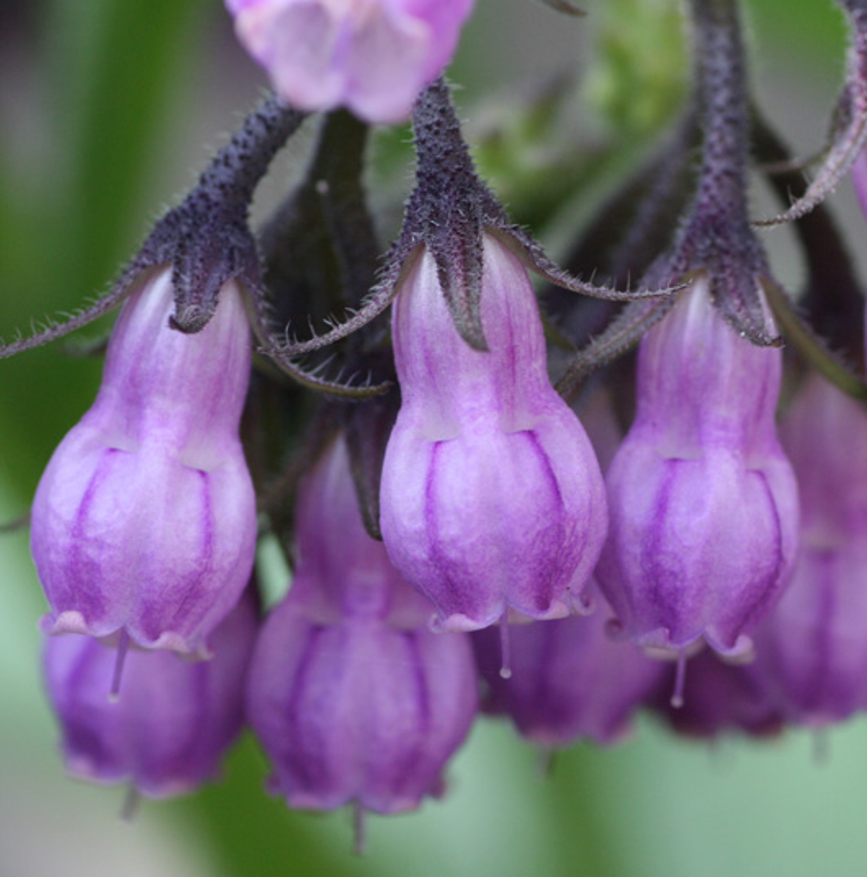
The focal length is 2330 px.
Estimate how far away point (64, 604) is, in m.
0.087
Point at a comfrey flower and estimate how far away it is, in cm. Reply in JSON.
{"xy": [167, 427], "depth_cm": 8.9}
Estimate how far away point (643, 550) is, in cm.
8.9
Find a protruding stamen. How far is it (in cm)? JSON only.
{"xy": [118, 666], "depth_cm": 9.0}
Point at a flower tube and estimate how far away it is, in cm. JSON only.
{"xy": [486, 457], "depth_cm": 8.5}
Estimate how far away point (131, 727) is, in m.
0.103
